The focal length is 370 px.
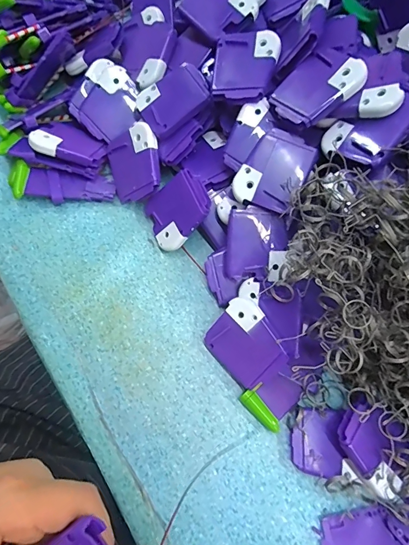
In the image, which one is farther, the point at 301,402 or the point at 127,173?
the point at 127,173

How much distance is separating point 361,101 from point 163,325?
0.757 ft

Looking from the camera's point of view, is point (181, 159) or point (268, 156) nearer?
point (268, 156)

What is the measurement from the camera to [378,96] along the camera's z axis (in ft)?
0.869

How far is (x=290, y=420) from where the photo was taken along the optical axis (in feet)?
0.968

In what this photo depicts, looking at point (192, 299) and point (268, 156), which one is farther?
point (192, 299)

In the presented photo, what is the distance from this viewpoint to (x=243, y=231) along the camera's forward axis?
302 millimetres

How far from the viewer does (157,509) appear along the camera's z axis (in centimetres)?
27.2

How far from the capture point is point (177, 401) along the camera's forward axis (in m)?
0.299

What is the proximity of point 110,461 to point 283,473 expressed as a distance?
0.133 meters

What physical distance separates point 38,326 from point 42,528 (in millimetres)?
166

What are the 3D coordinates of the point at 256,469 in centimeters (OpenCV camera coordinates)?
(4.0, 15.2, 28.5)

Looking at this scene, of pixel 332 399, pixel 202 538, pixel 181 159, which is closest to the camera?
pixel 202 538

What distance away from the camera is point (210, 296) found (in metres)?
0.328

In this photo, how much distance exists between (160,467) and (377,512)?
0.164 meters

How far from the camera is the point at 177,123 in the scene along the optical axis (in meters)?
0.318

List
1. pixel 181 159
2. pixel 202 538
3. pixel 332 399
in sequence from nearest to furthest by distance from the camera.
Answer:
1. pixel 202 538
2. pixel 332 399
3. pixel 181 159

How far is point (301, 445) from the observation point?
0.282m

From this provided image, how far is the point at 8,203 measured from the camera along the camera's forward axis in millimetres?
349

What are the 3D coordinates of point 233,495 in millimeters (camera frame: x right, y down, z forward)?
(22, 168, 279)

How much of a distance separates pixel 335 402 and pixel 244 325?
98mm

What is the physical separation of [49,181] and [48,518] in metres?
0.266

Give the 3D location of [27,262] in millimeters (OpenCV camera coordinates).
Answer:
(-158, -9, 331)
